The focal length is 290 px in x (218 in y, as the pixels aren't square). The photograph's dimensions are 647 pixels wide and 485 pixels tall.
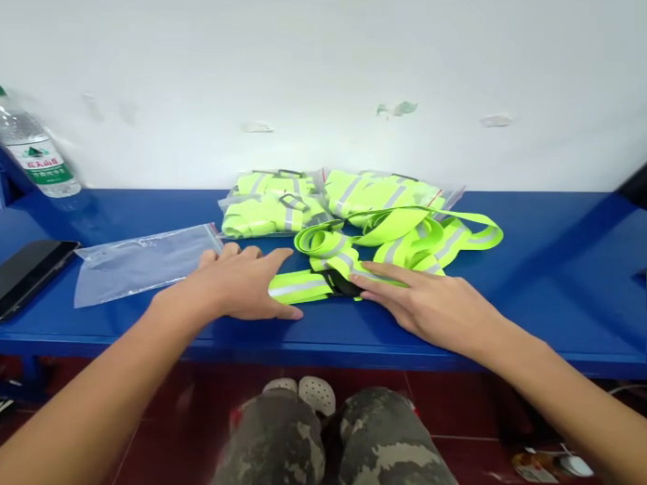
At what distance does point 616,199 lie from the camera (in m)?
0.65

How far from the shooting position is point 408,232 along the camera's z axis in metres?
0.38

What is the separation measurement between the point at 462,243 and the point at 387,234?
0.342ft

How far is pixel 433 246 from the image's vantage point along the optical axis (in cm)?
39.5

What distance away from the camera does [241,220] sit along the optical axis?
0.39 m

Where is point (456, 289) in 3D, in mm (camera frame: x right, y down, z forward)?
(118, 56, 288)

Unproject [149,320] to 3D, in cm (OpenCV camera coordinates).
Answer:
(-12.0, 7.2, 18.3)

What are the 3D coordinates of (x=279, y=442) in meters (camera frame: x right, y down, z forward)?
(-0.059, 0.351, 0.373)

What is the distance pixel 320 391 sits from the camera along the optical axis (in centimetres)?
87.2

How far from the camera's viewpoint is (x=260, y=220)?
390 millimetres

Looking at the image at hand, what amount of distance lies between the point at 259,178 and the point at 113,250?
27.7cm

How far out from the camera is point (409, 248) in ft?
1.22

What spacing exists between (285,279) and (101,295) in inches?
8.32

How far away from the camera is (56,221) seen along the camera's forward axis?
538mm

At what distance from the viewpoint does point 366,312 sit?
1.053 feet
